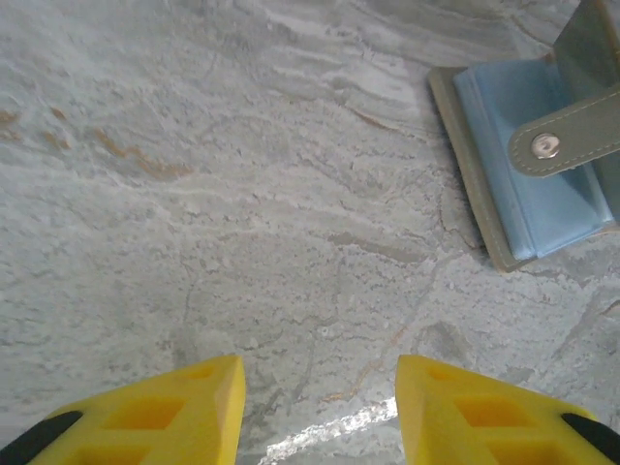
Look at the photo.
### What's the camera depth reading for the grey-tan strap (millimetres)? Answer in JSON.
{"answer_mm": 143}

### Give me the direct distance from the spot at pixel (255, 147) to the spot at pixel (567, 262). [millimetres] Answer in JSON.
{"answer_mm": 175}

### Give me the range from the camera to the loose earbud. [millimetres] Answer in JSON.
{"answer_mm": null}

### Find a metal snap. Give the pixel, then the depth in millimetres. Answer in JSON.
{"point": [547, 145], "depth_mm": 145}

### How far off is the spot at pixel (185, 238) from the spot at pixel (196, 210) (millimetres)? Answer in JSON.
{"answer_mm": 11}

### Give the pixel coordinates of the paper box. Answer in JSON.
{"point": null}

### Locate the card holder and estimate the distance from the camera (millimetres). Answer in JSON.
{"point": [528, 185], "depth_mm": 179}

